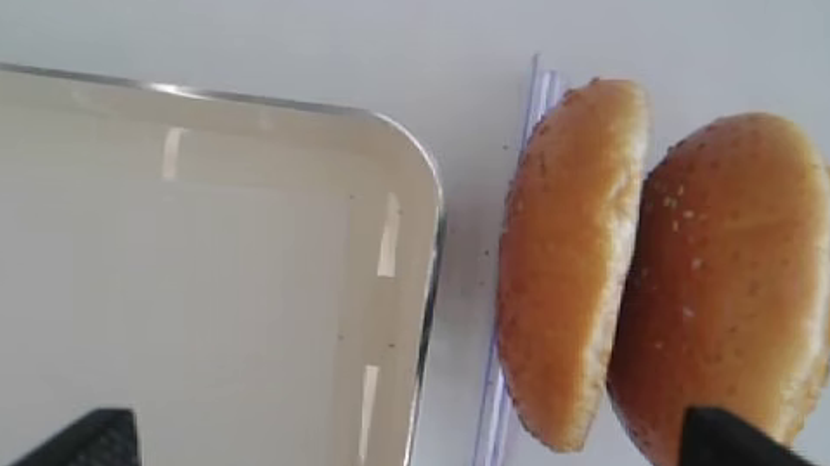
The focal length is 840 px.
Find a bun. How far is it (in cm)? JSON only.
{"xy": [565, 248], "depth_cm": 17.6}
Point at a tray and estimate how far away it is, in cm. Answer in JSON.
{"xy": [203, 260], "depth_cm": 27.6}
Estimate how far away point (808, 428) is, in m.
0.27
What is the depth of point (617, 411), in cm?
22.0
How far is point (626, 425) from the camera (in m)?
0.21
